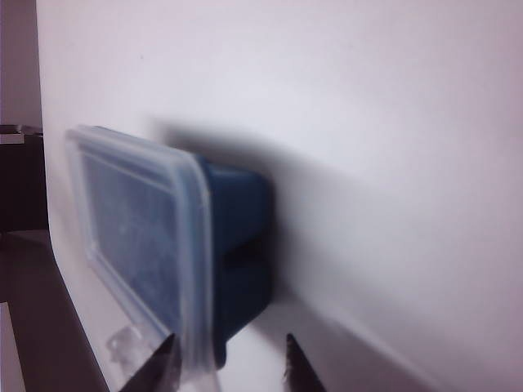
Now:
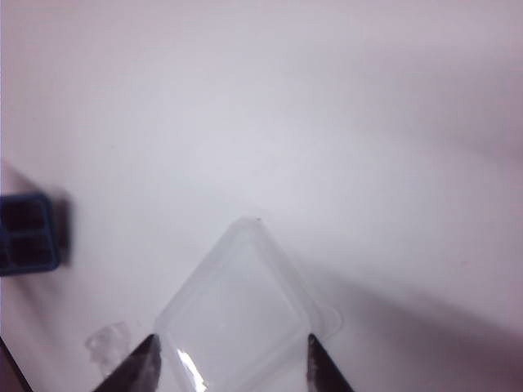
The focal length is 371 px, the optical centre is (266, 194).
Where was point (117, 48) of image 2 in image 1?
out of view
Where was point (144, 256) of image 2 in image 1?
hidden
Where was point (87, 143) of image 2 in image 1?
[115, 65]
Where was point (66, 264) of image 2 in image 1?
hidden
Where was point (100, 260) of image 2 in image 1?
hidden
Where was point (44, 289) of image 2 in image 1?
hidden
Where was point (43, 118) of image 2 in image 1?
[77, 44]
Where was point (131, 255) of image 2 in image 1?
hidden
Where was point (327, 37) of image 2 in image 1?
out of view
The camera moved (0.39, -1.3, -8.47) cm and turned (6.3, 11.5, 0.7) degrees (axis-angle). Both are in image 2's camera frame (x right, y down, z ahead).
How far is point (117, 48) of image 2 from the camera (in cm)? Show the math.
Same point in image 1: out of view, so can't triangulate
Depth: about 27.3 cm
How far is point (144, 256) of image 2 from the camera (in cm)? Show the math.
Same point in image 1: hidden, so can't triangulate
Depth: about 25.7 cm
